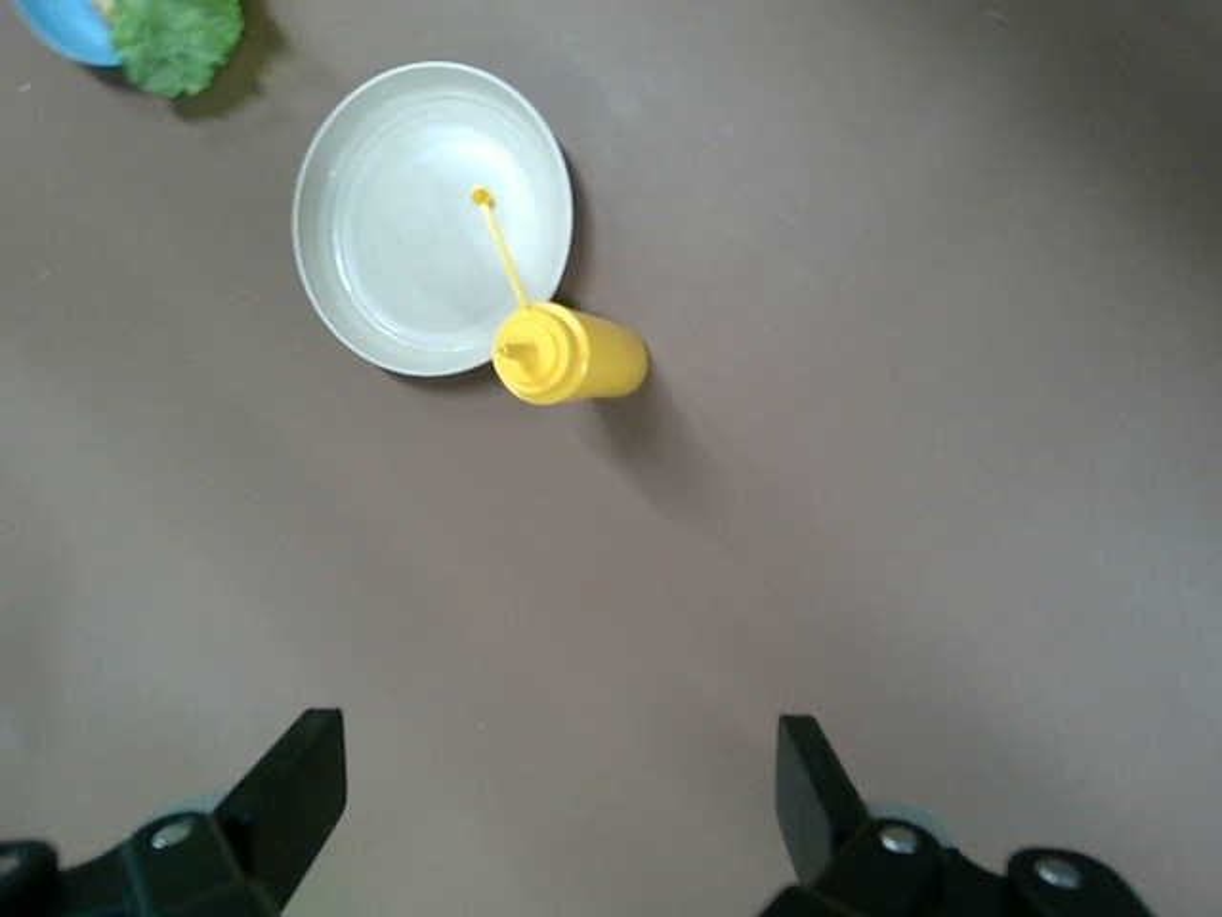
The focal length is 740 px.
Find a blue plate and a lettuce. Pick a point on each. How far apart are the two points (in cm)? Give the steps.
Blue plate: at (73, 33), depth ≈ 54.1 cm
Lettuce: at (172, 42), depth ≈ 50.5 cm
Offset in the image plane ≈ 9.7 cm
Depth offset = 54.1 − 50.5 = 3.6 cm
Distance = √(offset in the image plane² + depth offset²) = √(9.7² + 3.6²) = 10.3 cm
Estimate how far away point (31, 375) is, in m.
0.602
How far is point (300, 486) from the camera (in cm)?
54.8
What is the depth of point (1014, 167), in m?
0.412
